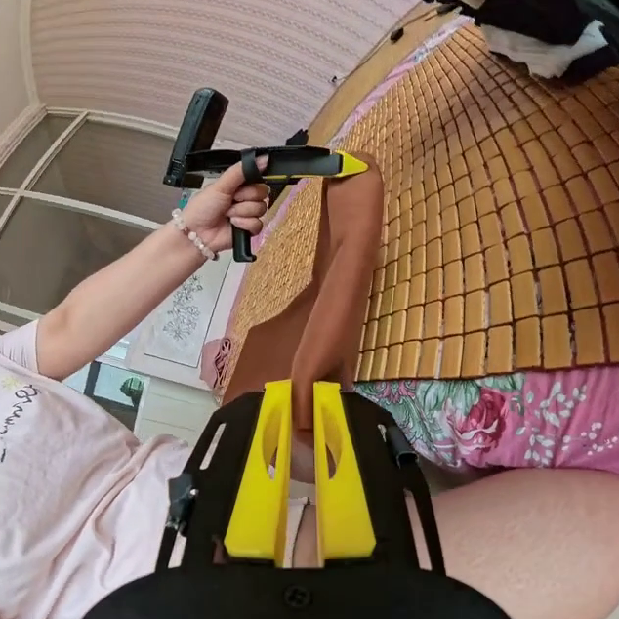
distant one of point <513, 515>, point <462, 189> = point <462, 189>
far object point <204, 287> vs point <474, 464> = point <204, 287>
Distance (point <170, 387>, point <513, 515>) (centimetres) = 195.1
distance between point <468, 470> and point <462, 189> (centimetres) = 33.5
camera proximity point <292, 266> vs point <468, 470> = point <468, 470>
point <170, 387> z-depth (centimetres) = 168.2
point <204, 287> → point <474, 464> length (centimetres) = 185.9
